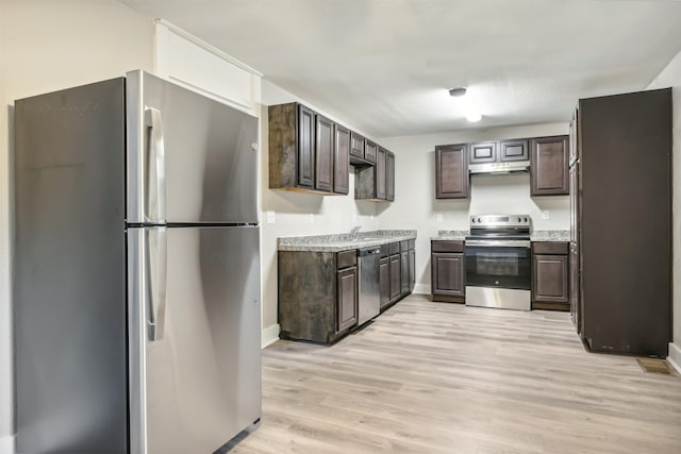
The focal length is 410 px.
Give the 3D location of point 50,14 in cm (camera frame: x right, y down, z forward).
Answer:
(-147, -108, 206)

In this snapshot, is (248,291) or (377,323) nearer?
(248,291)

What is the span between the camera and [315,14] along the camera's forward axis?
254cm

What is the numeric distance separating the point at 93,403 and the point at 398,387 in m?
1.79

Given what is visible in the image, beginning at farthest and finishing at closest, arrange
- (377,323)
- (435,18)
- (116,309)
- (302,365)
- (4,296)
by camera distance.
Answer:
(377,323)
(302,365)
(435,18)
(4,296)
(116,309)

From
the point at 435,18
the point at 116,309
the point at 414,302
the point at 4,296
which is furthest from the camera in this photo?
the point at 414,302

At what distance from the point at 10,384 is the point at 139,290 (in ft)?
3.22

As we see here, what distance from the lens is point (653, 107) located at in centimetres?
324

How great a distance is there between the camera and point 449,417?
7.54ft

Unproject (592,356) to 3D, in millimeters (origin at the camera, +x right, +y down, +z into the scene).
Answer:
(2045, 1055, 3301)

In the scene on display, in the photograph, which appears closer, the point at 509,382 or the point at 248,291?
the point at 248,291

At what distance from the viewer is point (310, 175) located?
3.82m

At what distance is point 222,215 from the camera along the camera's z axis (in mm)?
1900

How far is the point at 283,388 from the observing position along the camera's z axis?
273 cm

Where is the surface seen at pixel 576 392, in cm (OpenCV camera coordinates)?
(151, 106, 260)

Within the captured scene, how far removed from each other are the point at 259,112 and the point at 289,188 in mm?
730

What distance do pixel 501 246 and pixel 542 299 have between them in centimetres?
80

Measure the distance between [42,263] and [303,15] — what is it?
200 cm

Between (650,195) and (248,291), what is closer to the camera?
(248,291)

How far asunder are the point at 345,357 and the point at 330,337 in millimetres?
364

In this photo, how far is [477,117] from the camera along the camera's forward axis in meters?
4.91

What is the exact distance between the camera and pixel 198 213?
177 cm

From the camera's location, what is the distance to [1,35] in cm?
187
